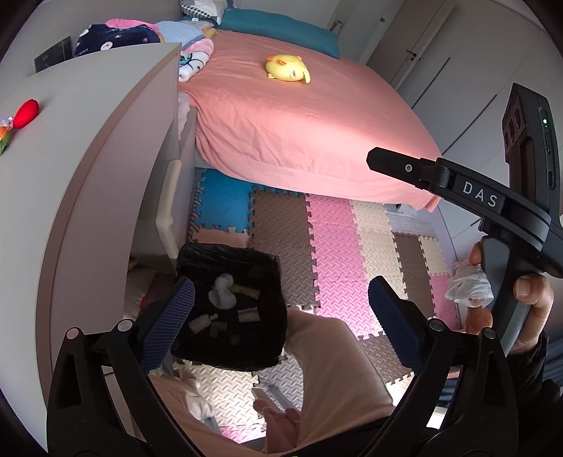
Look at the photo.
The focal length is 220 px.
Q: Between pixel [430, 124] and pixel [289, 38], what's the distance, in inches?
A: About 63.9 in apart.
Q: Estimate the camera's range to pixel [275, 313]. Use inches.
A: 26.5 in from the camera.
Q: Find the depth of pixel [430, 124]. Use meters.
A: Maybe 1.713 m.
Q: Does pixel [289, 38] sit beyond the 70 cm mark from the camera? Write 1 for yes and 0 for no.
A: 1
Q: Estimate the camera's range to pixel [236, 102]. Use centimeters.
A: I'd say 68.3 cm.
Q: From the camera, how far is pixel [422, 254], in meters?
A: Roughly 1.248 m.
